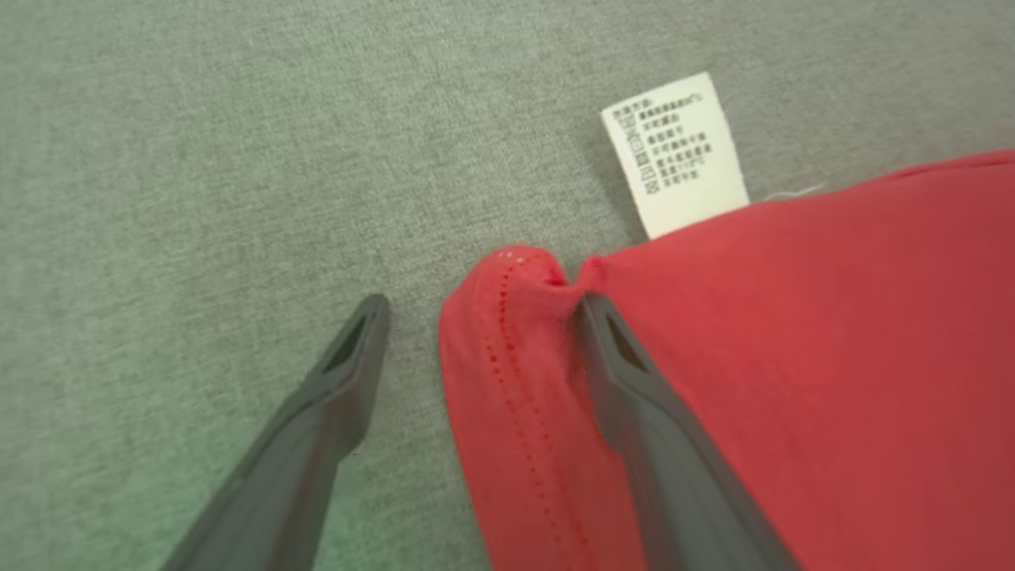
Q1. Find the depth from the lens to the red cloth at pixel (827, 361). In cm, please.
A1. It's about 10cm away.

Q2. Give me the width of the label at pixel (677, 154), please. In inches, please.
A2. It's about 1in across.

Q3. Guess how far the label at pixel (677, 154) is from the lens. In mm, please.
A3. 106mm or so.

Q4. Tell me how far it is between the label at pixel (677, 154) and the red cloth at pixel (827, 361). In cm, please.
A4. Approximately 6cm.

